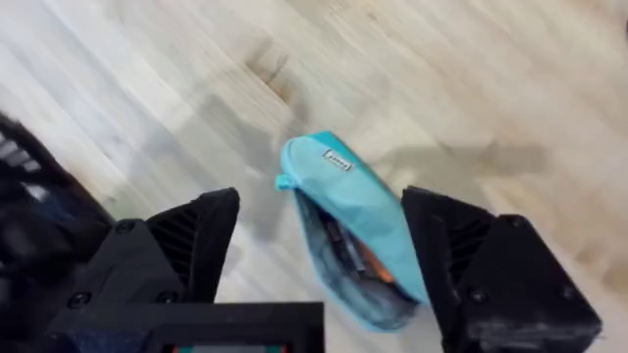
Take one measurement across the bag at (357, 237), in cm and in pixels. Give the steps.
Real size ≈ 22.6 cm
Edge pixels: (308, 135), (401, 327)
Size in pixels = sqrt((401 - 308)^2 + (327 - 135)^2) = 213 px
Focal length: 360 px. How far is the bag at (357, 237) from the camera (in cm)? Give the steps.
Depth = focal length * real size / size in pixels = 360 * 22.6 / 213 = 38.2 cm
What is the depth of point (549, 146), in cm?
39.0
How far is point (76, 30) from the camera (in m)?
0.51
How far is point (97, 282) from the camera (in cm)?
13.5
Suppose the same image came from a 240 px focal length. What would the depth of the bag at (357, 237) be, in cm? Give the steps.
Depth = focal length * real size / size in pixels = 240 * 22.6 / 213 = 25.5 cm
